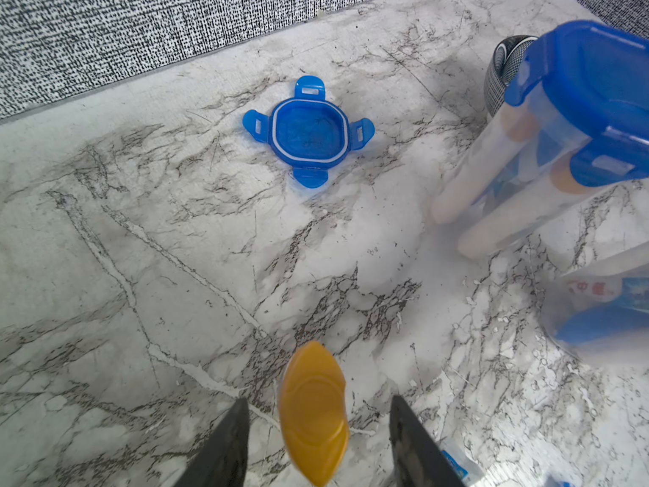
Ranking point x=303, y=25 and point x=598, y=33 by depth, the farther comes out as point x=303, y=25.
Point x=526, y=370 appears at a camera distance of twenty-three centimetres.
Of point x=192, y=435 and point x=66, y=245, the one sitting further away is point x=66, y=245.
